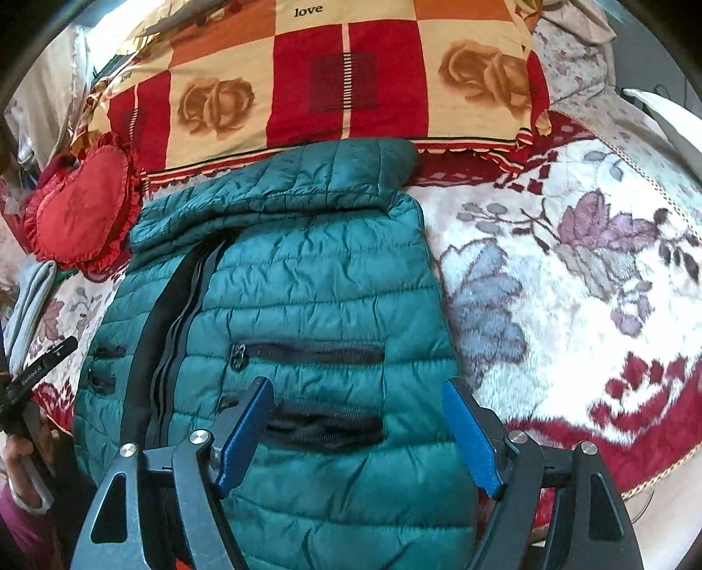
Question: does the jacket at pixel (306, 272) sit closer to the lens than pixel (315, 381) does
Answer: No

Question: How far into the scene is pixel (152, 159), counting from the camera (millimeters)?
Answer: 418 mm.

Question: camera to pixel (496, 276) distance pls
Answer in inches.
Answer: Around 8.0 in.

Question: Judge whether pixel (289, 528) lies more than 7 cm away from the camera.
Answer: Yes

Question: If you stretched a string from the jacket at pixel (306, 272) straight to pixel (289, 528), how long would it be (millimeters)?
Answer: Best guess: 178 mm.

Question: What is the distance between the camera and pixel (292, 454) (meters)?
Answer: Roughly 0.133 m.

